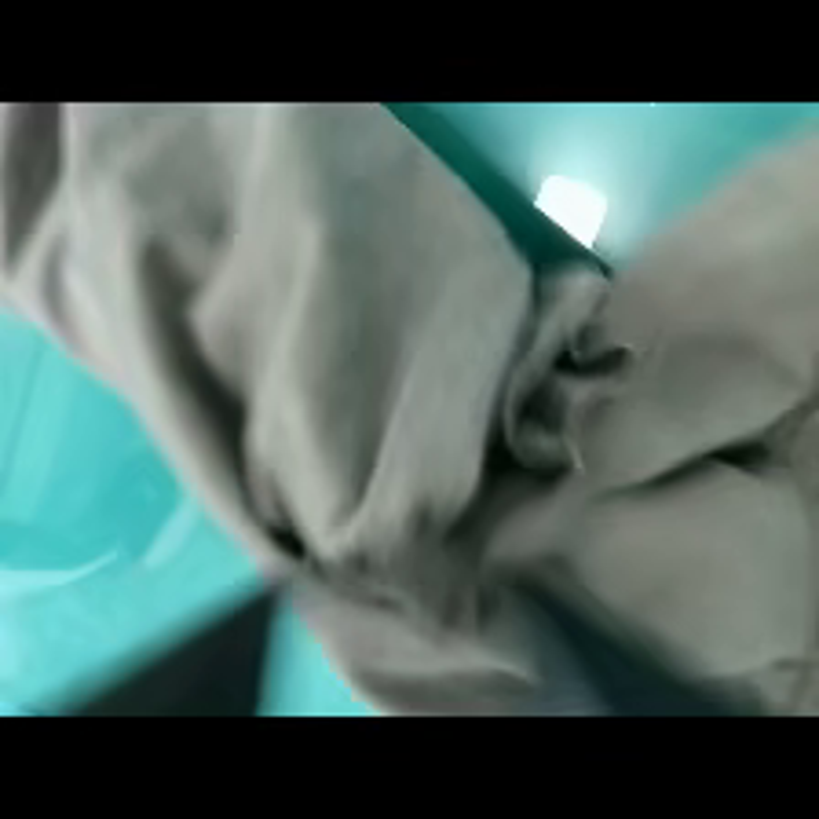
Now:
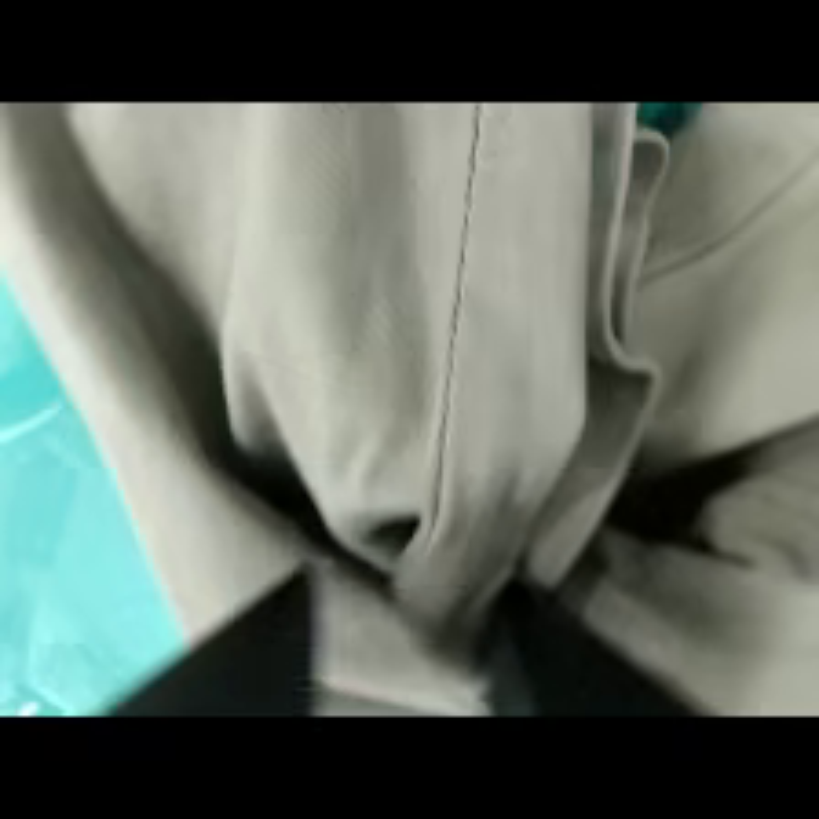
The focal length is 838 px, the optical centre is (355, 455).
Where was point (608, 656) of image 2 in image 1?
on the gripper
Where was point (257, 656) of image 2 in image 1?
on the gripper
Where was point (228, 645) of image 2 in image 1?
on the gripper
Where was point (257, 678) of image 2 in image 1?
on the gripper
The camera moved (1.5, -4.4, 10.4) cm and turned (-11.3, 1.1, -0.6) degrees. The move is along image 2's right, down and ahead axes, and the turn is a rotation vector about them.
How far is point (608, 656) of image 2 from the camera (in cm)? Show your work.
Same point in image 1: it moves with the camera, so can't triangulate
Estimated depth ≈ 12.0 cm
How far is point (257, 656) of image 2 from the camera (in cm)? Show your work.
Same point in image 1: it moves with the camera, so can't triangulate
Estimated depth ≈ 12.3 cm
